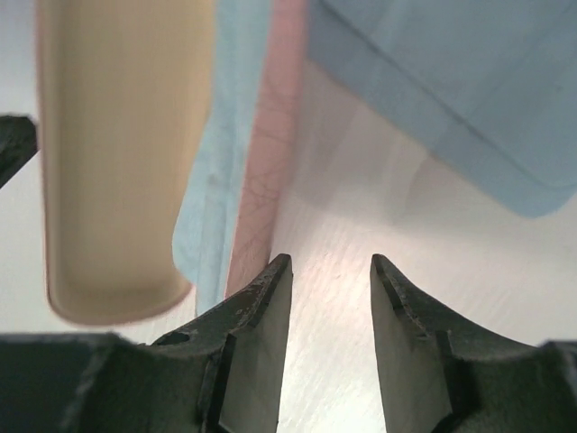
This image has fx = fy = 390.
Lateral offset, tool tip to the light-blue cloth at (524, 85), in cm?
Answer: 6.9 centimetres right.
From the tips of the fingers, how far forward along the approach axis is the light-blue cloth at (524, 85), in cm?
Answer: 4.1 centimetres.
